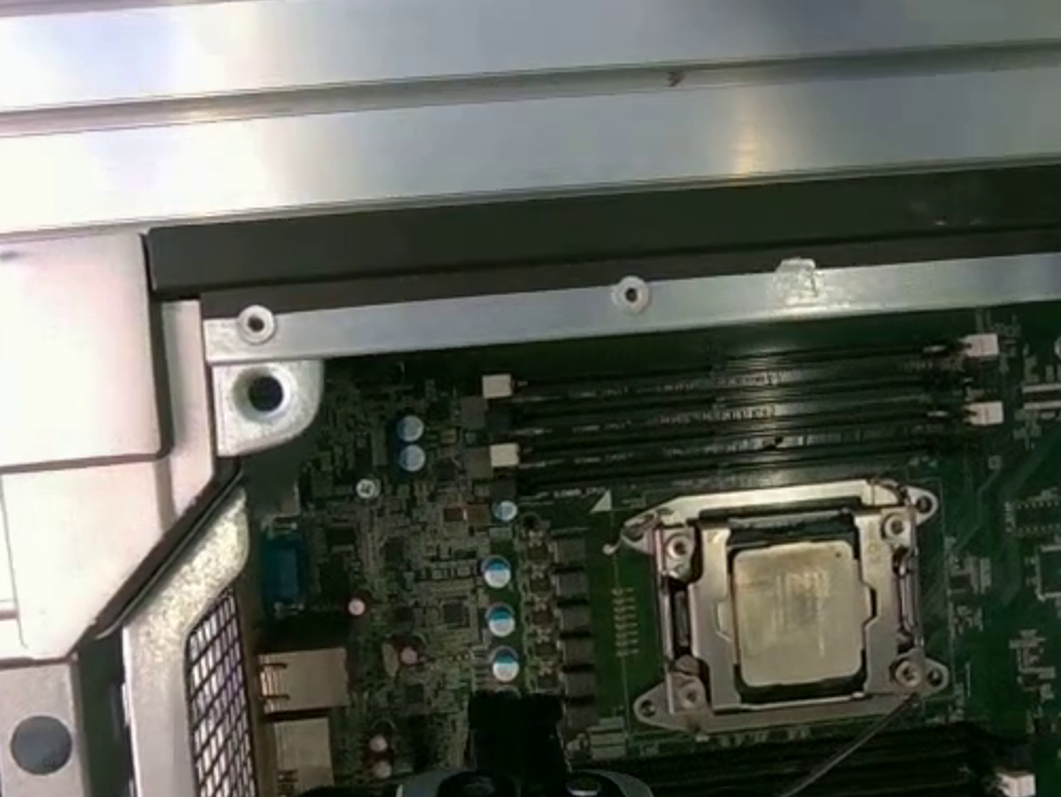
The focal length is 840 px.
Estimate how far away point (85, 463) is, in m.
0.11
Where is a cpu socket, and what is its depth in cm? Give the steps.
Position in the image: (788, 586)
Endpoints: (661, 618), (916, 594)
Span in the image = sqrt((916 - 661)**2 + (618 - 594)**2) = 256 px
Real span ~ 8.1 cm
Depth = focal length * real span / span in the image = 840 * 8.1 / 256 = 26.6 cm
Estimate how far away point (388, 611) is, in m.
0.26
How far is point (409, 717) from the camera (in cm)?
26.1
